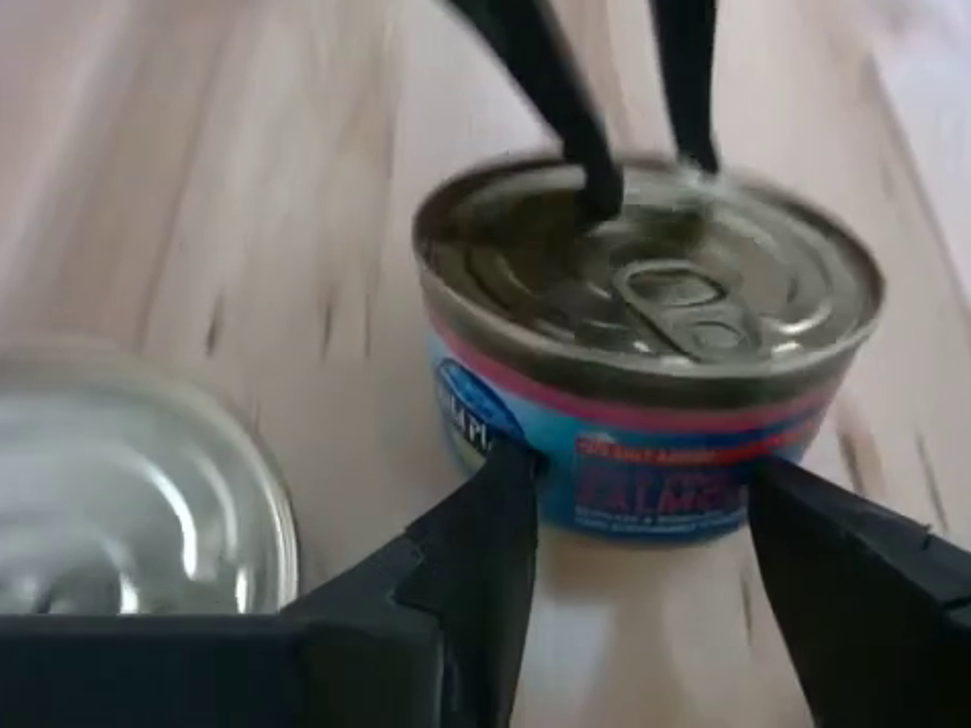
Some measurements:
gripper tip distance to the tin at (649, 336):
2.4 cm
